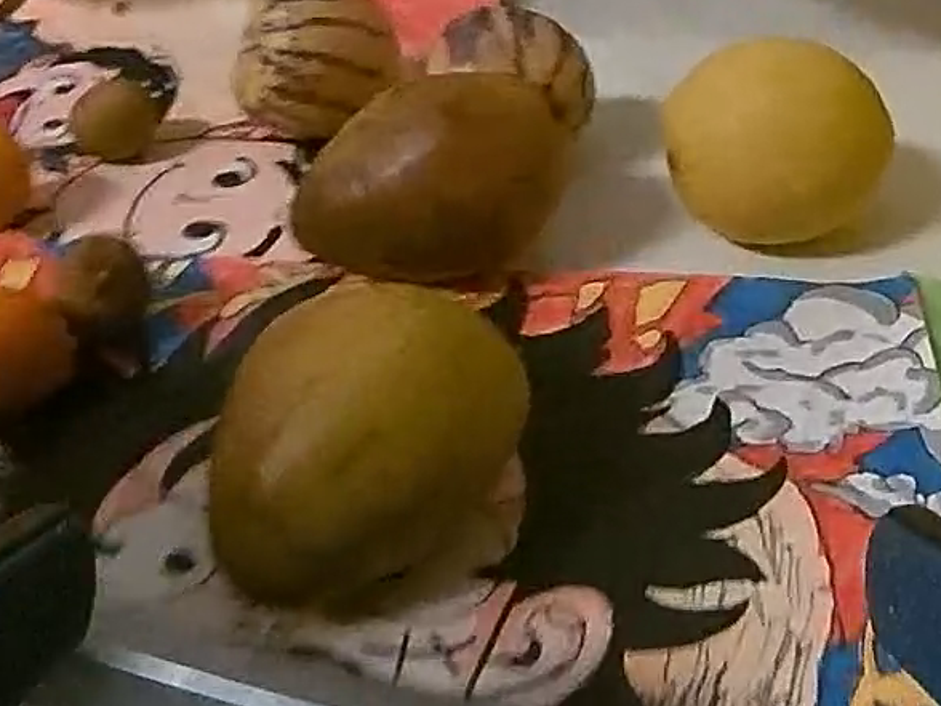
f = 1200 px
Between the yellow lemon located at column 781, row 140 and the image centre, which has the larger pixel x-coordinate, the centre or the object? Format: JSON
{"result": "the object"}
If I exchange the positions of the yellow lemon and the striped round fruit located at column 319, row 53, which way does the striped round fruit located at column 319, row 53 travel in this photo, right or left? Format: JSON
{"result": "right"}
